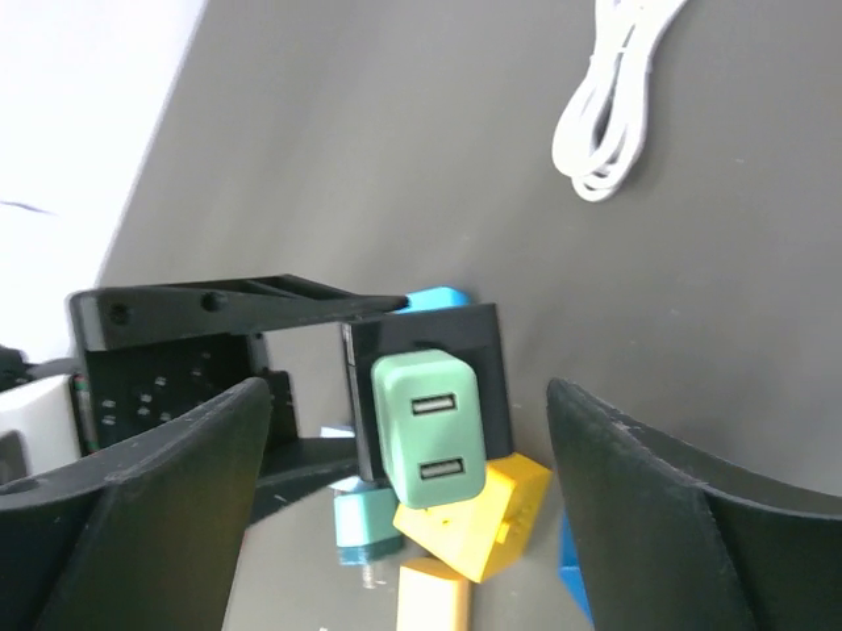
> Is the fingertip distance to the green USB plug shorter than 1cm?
No
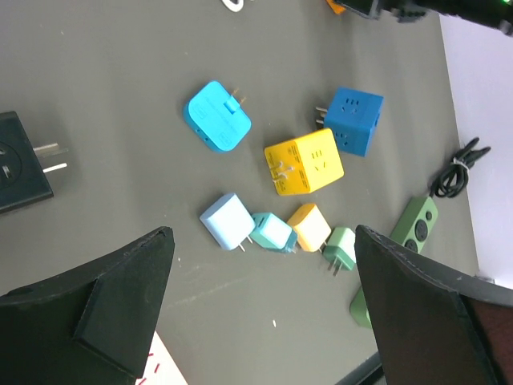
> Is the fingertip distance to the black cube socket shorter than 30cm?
Yes
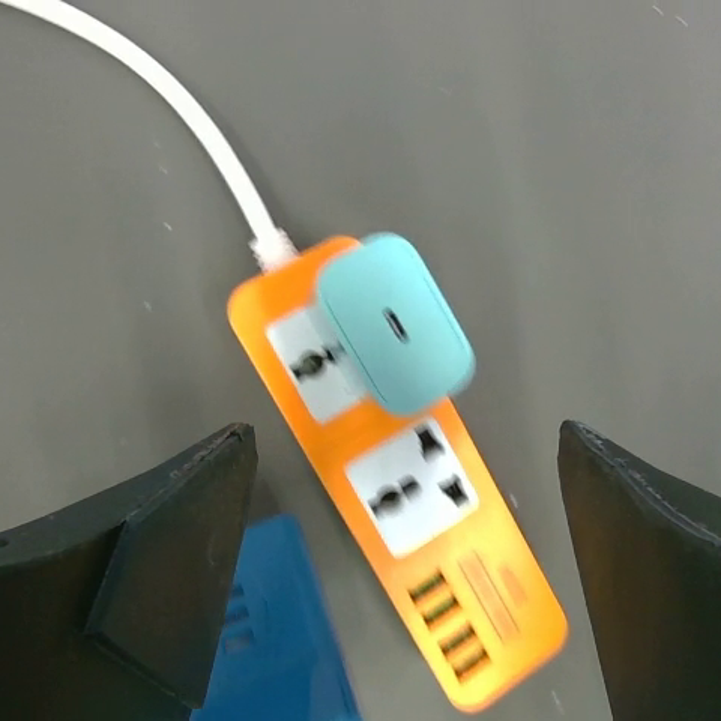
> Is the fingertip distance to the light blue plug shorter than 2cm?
No
